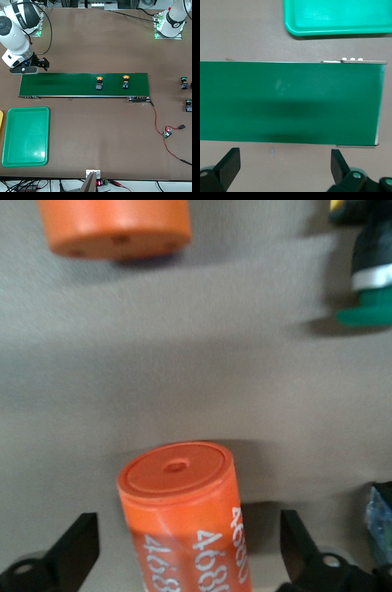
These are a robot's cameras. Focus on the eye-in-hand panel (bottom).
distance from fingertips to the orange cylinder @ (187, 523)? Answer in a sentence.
I'd put it at 6.2 cm.
